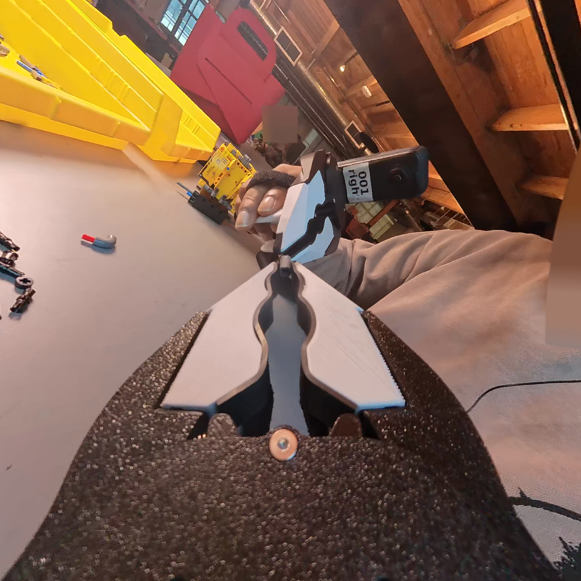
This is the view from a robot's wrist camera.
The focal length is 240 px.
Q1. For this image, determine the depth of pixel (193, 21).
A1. 358.6 cm.

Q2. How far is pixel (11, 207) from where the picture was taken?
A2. 18.0 cm.

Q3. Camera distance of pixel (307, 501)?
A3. 4.4 cm.

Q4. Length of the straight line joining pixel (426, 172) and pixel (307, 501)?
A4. 26.7 cm.

